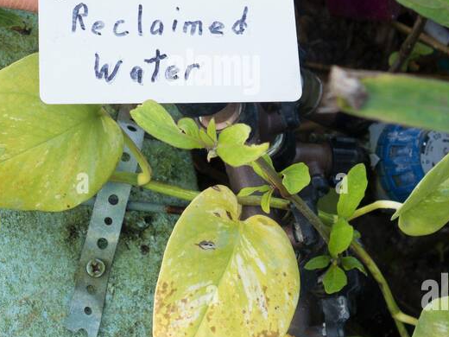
1. If I drew a straight line from the white handwritten sign at 168,39 to the spot at pixel 256,59, how long would it be?
About 1.2 in, straight-line.
2. If I drew a straight line from the spot at pixel 79,119 to the spot at pixel 68,147, how long would it be?
About 0.5 in, straight-line.
3. please estimate depth for the spot at pixel 114,223
It's roughly 21.0 in from the lens.
4. If I'm looking through this camera, how far away is the white handwritten sign?
It's 18.9 in away.
5. In this picture, how far from the camera is the spot at pixel 79,119?
The camera is 19.2 in from the spot at pixel 79,119.
6. If I'm looking through this camera, how far away is the spot at pixel 256,59?
18.9 in.
